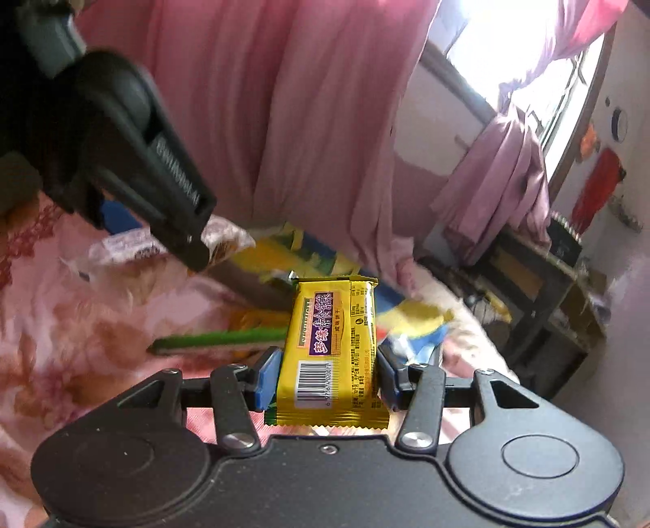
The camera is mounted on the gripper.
The camera sees the spot at pixel x=393, y=48 at a depth of 49 centimeters.
From the viewpoint of this photo, the spot at pixel x=403, y=134 is 71 centimeters away.
From the spot at pixel x=540, y=295 to the spot at pixel x=393, y=48 it is 75 centimeters.
